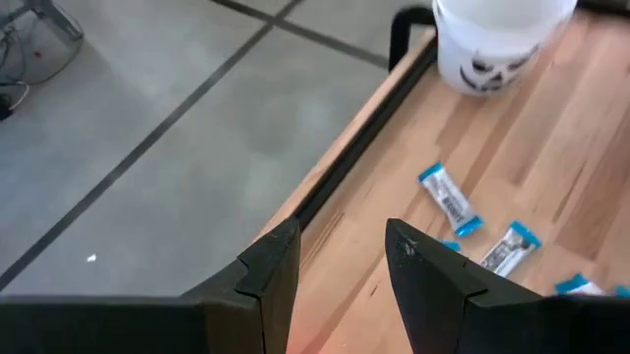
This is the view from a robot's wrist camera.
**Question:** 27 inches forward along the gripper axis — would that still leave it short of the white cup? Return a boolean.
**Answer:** false

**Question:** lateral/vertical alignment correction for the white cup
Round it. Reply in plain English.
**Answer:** In its own frame, the gripper should go toward the white cup by 7 inches right and 3 inches up.

